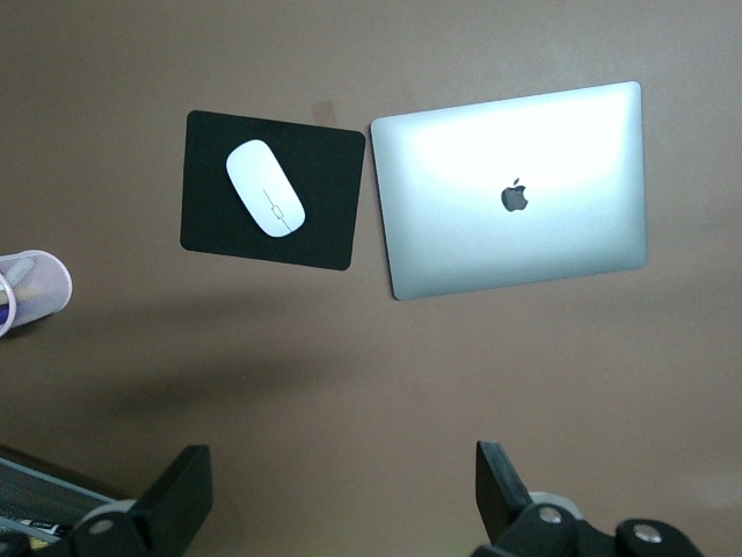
**Question:** Can I get the width of the laptop (centimeters)? Reply in plain English.
**Answer:** The laptop is approximately 21.0 centimeters in width.

**Question:** how long the laptop in real life
[centimeters] Reply in plain English.
**Answer:** Physically, the laptop is about 30.4 centimeters in length.

